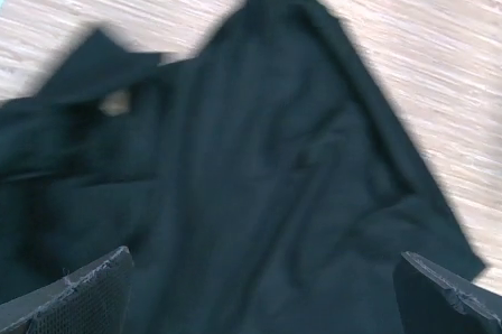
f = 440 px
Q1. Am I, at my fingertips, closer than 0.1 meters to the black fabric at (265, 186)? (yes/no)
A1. No.

